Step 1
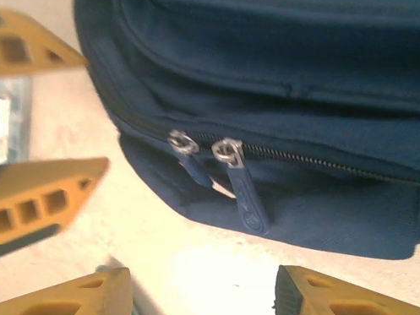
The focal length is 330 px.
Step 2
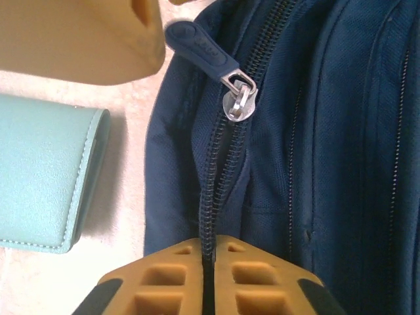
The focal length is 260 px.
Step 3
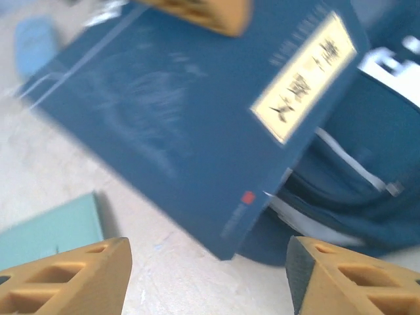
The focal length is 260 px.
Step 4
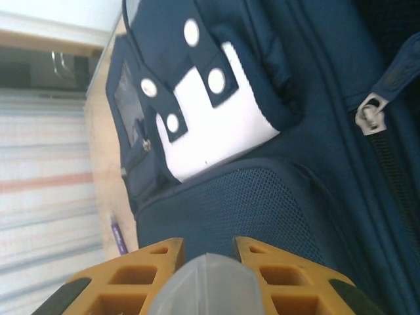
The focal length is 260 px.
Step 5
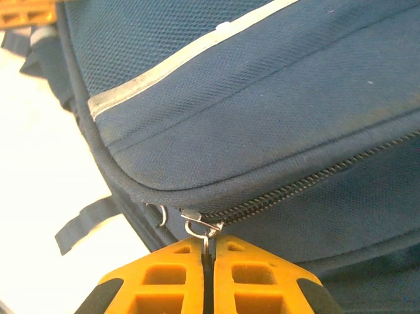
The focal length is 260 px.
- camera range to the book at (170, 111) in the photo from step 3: 5.2 inches
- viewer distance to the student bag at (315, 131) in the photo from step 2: 4.1 inches
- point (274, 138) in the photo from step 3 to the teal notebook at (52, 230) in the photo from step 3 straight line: 9.3 inches
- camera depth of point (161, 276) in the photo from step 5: 2.9 inches
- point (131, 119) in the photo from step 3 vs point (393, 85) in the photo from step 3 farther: point (393, 85) in the photo from step 3
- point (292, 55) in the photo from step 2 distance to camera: 4.3 inches
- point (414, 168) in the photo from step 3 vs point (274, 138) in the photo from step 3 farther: point (414, 168) in the photo from step 3
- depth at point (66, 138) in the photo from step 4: 33.2 inches
